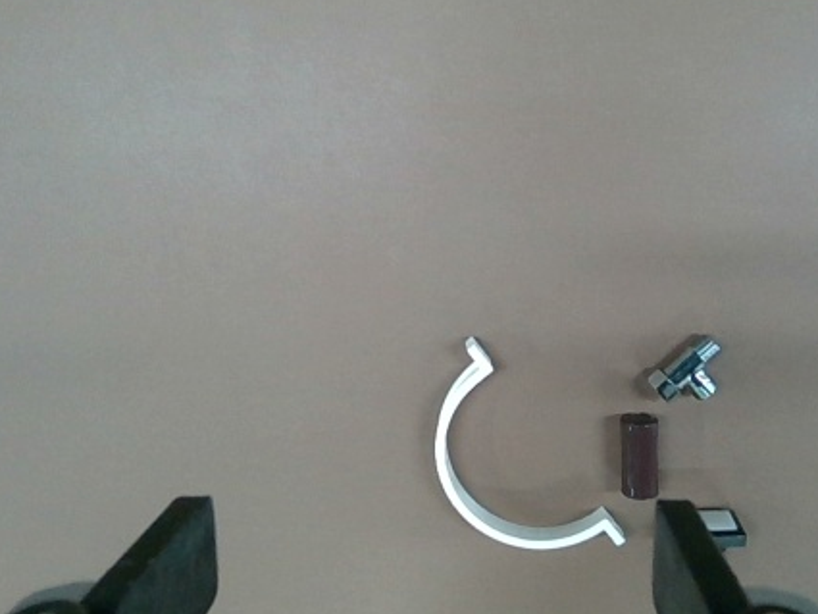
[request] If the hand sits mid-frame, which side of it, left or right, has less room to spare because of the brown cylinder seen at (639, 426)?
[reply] Right.
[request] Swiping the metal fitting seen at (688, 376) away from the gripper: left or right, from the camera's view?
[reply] Right.
